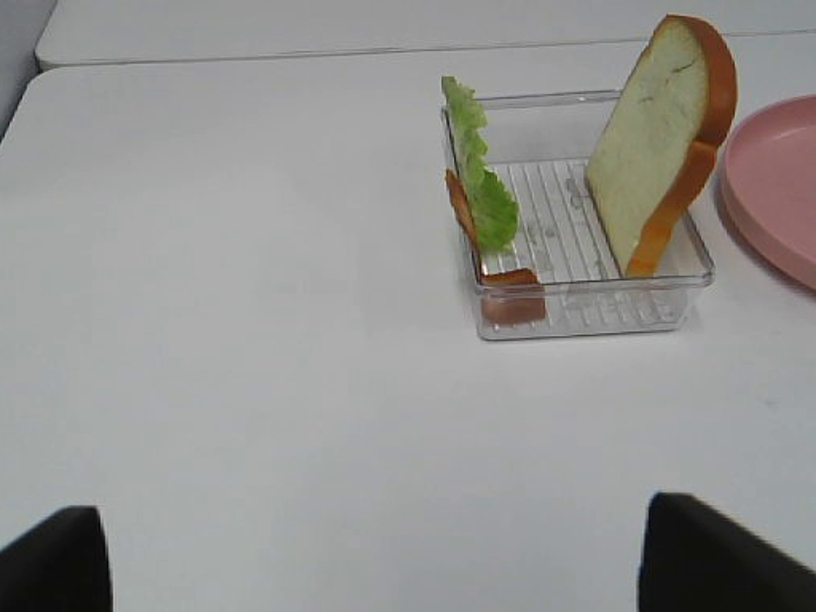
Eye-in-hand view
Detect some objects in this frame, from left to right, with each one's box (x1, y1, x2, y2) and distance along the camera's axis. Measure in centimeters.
1. green lettuce leaf: [441, 76, 518, 252], 50.0 cm
2. clear plastic basket: [462, 91, 714, 339], 57.9 cm
3. bread slice: [586, 16, 738, 276], 46.5 cm

